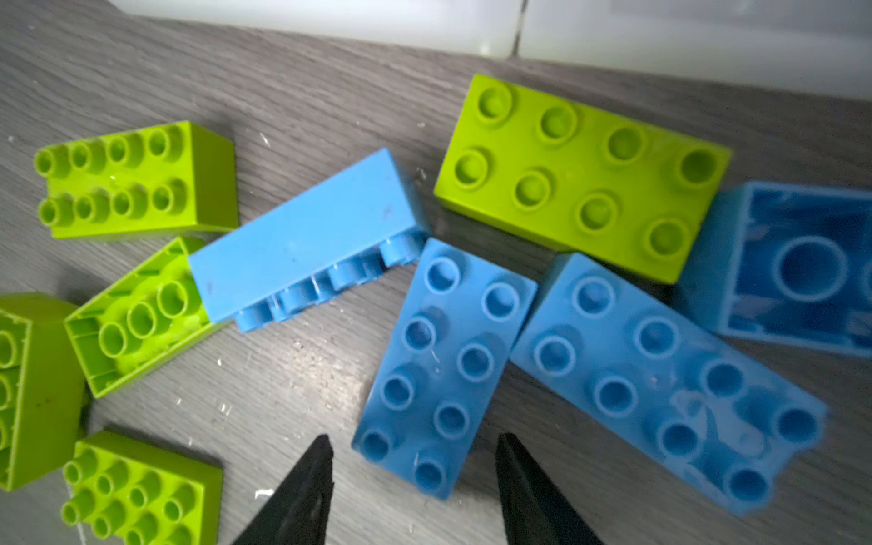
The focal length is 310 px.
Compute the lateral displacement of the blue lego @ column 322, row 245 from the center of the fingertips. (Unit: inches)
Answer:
left by 0.9 in
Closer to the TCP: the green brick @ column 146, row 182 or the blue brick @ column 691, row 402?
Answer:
the blue brick
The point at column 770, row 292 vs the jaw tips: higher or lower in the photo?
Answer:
higher
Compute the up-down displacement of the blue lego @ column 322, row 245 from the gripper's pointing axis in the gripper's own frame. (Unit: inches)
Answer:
up by 2.3 in
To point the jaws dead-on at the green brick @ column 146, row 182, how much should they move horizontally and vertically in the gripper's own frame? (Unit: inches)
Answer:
left by 3.5 in; up by 2.7 in
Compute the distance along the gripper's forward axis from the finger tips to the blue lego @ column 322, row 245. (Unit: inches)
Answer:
0.5 in
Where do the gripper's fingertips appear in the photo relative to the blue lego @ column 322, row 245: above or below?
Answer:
below
